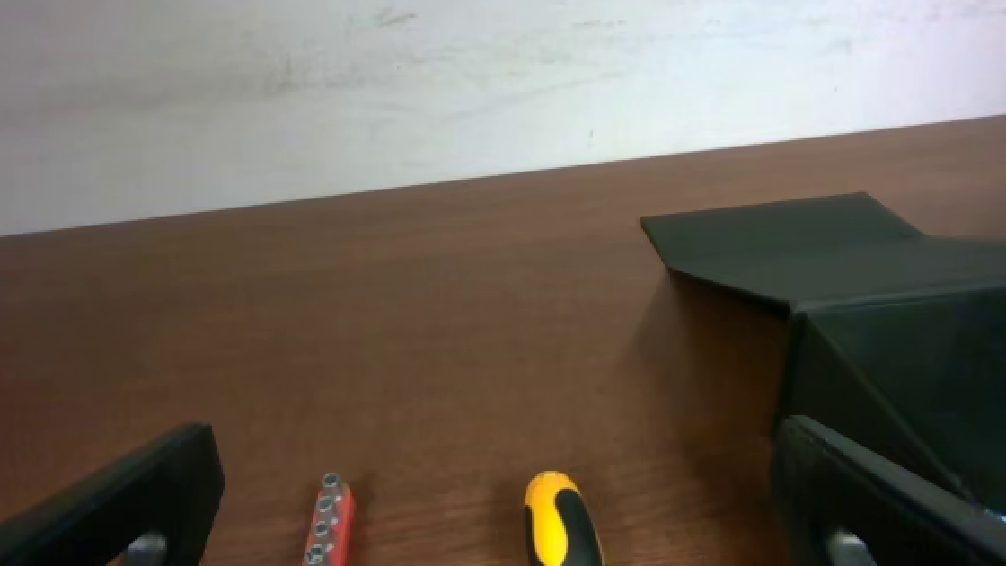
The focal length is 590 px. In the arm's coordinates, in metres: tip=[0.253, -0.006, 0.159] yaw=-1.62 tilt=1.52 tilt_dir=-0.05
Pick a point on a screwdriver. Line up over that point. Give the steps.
Screwdriver: at (559, 521)
Spot straight below the gripper: below the image
Gap right in the image ≈ 0.013 m
Gap up in the image ≈ 0.087 m
Image right, in the arm's axes = (cos(yaw), sin(yaw)) = (cos(-1.62), sin(-1.62)) = (-0.049, -0.999)
Image up, in the arm's axes = (-sin(yaw), cos(yaw)) = (0.999, -0.049)
Move = gap right × image right + gap up × image up = 0.013 × (-0.049, -0.999) + 0.087 × (0.999, -0.049) = (0.086, -0.017) m
New position = tip + move = (0.253, -0.006) + (0.086, -0.017) = (0.339, -0.023) m
Length of the move = √(0.086² + (-0.017)²) = 0.088 m
Already lined up (within 0.02 m)? 0.088 ≥ 0.02, so no
